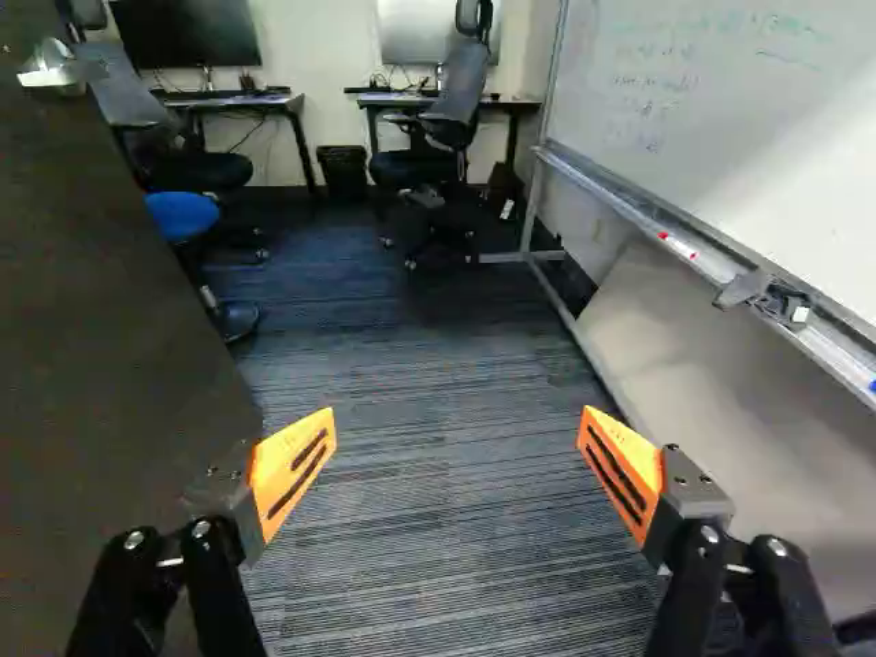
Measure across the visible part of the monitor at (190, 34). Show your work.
Actual size ≈ 82.8 cm
Edges: (119, 34), (255, 34)
Apparent size = 255 - 119 = 136 px
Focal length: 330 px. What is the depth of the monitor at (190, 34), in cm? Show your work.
Distance from the camera = focal length * actual size / apparent size = 330 * 82.8 / 136 = 200.9 cm
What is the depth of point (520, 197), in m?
2.521
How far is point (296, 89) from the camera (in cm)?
240.0
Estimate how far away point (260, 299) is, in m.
1.724
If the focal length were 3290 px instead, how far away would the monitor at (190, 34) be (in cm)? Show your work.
Distance from the camera = focal length * actual size / apparent size = 3290 * 82.8 / 136 = 2003.0 cm
